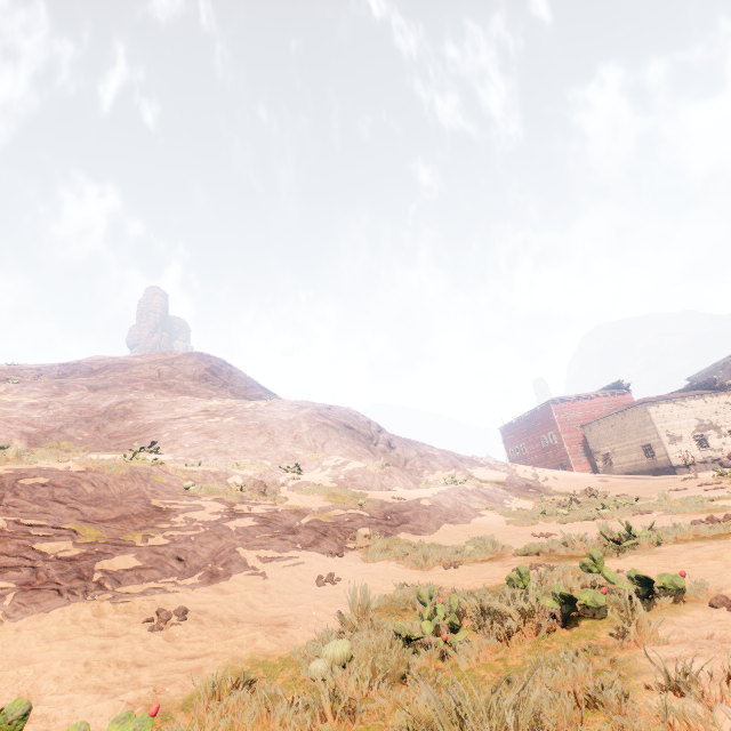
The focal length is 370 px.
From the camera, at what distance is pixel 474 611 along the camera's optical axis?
3719mm

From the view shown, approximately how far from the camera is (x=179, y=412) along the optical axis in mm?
23156

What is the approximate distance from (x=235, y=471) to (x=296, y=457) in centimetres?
438

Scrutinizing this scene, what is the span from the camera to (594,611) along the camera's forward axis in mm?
3592

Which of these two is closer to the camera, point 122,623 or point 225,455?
point 122,623

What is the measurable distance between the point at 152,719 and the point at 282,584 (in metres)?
4.65

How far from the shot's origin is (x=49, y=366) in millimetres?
31938

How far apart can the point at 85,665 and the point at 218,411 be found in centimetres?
2157

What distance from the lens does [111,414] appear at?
2142 centimetres

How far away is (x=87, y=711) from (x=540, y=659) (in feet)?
11.7

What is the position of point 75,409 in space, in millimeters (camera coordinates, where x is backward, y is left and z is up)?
(-21156, 16760, -2545)

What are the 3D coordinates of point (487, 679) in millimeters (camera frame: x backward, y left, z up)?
(-2686, -894, -2304)

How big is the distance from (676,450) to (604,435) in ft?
24.9

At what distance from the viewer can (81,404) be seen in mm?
22031

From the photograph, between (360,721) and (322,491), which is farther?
(322,491)

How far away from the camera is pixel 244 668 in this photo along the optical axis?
140 inches

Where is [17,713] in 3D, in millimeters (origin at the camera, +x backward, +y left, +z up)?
(-2166, 2061, -2061)

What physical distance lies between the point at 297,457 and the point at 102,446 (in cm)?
937

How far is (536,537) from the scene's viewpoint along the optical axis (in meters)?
9.13

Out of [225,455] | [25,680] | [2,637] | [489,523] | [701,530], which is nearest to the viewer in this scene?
[25,680]

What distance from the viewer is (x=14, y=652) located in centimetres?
397

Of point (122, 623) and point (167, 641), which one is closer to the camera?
point (167, 641)

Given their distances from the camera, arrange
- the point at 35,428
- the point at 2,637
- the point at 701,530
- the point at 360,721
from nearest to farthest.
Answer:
the point at 360,721
the point at 2,637
the point at 701,530
the point at 35,428
